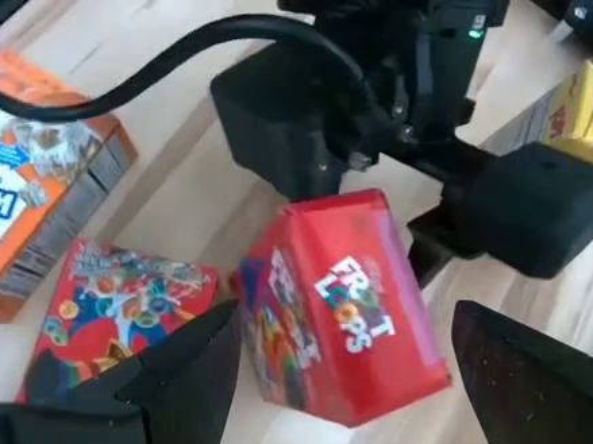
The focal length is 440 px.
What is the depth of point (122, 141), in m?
0.24
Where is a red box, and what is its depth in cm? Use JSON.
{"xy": [338, 328], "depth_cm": 12.0}
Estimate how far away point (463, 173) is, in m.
0.18
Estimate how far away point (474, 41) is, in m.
0.16
